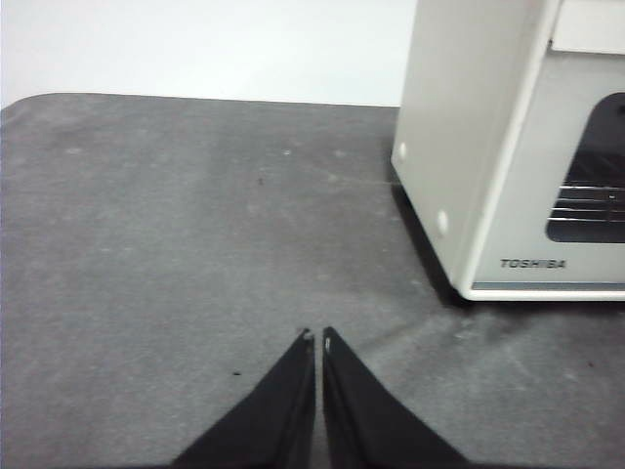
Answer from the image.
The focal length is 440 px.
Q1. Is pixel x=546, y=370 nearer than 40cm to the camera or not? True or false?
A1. True

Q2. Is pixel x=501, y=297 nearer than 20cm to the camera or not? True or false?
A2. False

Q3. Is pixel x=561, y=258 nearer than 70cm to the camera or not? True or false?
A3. True

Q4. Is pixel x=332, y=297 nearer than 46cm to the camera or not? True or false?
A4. True

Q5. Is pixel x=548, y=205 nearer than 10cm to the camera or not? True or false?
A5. False

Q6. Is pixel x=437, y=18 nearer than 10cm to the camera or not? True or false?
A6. False

